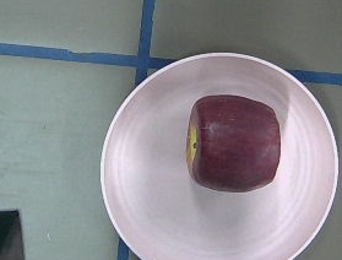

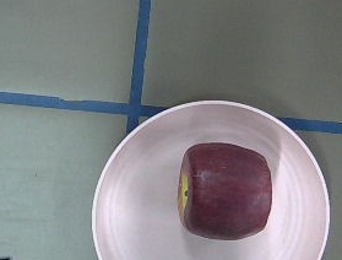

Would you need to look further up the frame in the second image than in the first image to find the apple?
No
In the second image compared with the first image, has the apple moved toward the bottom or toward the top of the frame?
Toward the bottom
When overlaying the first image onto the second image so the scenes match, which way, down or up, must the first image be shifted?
Down
